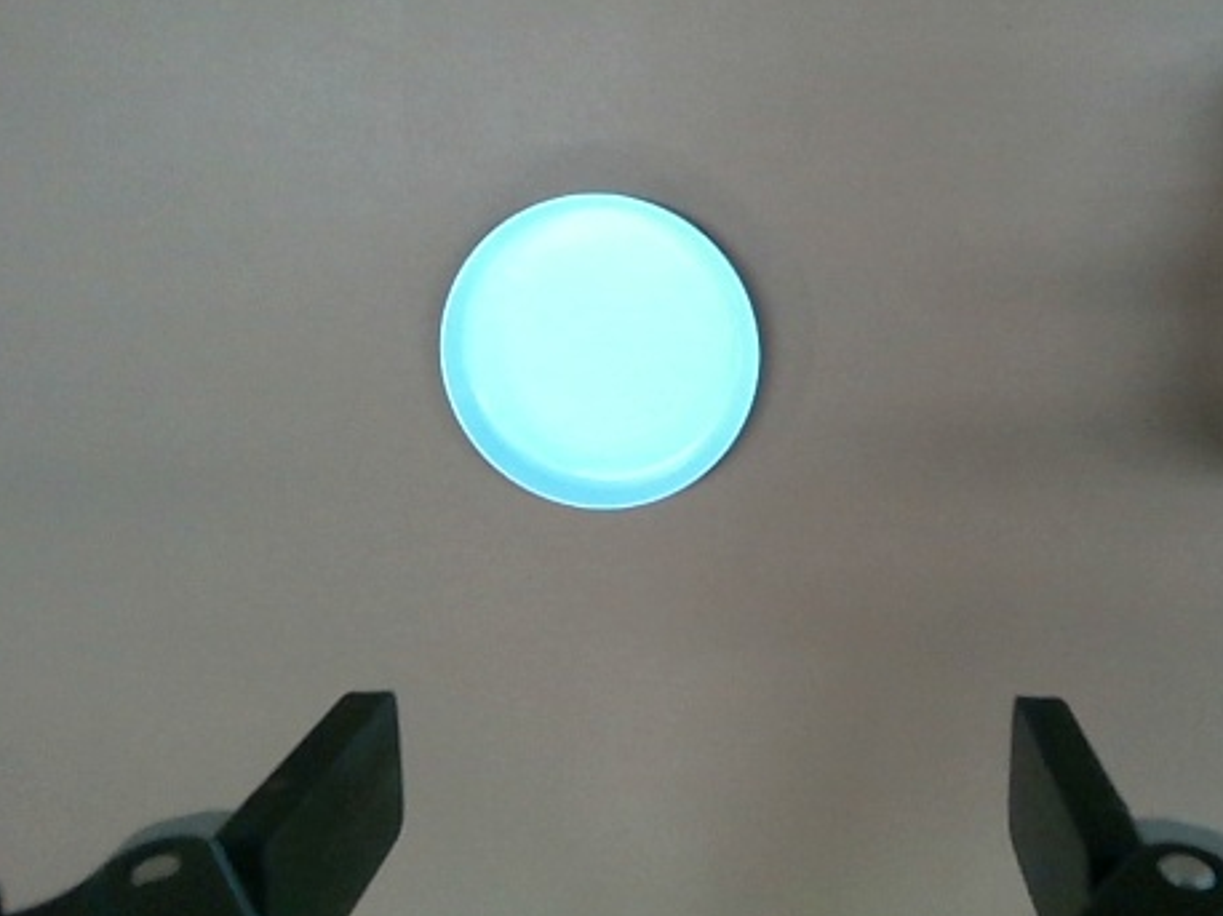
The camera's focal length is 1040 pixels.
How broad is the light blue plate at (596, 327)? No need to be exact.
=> Around 19 centimeters.
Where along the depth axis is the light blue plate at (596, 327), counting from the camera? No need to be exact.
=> Around 61 centimeters.
